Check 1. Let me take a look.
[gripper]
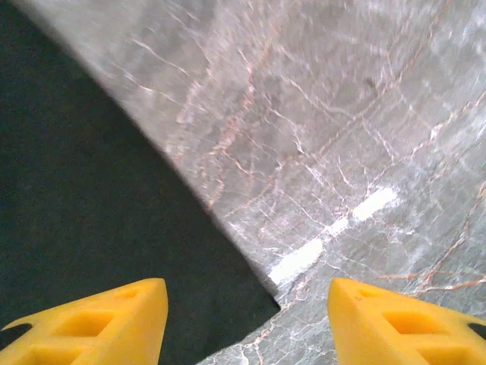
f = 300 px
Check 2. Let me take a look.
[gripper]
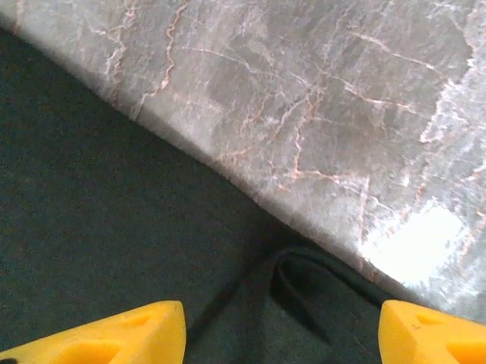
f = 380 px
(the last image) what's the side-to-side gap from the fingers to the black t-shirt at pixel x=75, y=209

Left: 7.6cm.

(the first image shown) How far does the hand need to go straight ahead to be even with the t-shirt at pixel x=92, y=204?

About 6.0cm.

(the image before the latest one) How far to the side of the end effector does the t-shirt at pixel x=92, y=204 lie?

Left: 7.8cm.

